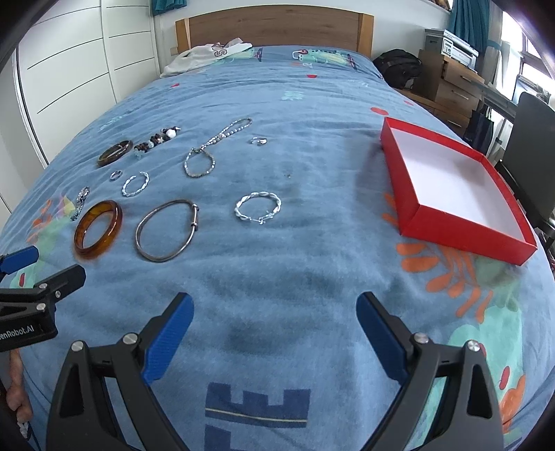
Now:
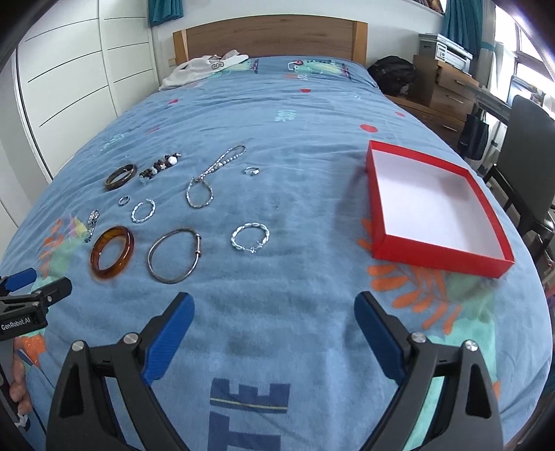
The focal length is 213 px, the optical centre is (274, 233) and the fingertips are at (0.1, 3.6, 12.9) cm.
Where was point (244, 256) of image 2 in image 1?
[251, 228]
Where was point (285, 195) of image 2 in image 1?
[299, 164]
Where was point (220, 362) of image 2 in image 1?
[218, 362]
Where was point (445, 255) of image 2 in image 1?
[477, 234]
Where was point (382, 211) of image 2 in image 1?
[410, 182]
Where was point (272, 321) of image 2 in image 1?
[287, 309]
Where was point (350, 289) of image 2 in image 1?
[380, 268]
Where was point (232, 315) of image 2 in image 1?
[235, 300]
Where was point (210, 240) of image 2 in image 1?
[210, 211]
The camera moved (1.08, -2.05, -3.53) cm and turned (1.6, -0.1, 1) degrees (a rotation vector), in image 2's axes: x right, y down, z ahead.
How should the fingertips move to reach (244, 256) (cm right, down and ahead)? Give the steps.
In image 1: (251, 228)
Lens distortion: small
With the camera's turn undone = (251, 228) rotated by (-1.6, 0.1, -1) degrees = (251, 234)
Shift in y = 234 − 256 = -22 px
Pixels from centre = 234 − 233 = 1 px
Depth = (focal length × move down − pixels from centre × move ahead) ÷ shift = (213 × (-2.05) − 1 × (-3.53)) ÷ (-22) = (-436.65 − (-3.53)) ÷ (-22) = -433.12 ÷ (-22) = 19.7 cm
Right of the camera = (x − centre x) × depth ÷ focal length = (244 − 274) × 19.7 ÷ 213 = -2.8 cm
Down from the camera = (y − centre y) × depth ÷ focal length = (256 − 233) × 19.7 ÷ 213 = 2.1 cm
From the fingertips = (right, down, depth) − fingertips = (-2.8, 2.1, 19.7) − (0.1, 3.6, 12.9) = (-2.9, -1.5, 6.8) cm
Between the fingers? no
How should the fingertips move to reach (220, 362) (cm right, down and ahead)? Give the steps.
In image 1: (218, 362)
Lens distortion: too large to triangulate
Estimated depth ≈ 14.1 cm
Right of the camera ≈ -4.2 cm
Down from the camera ≈ 10.1 cm
From the fingertips = (right, down, depth) − fingertips = (-4.2, 10.1, 14.1) − (0.1, 3.6, 12.9) = (-4.3, 6.5, 1.2) cm
Between the fingers? no
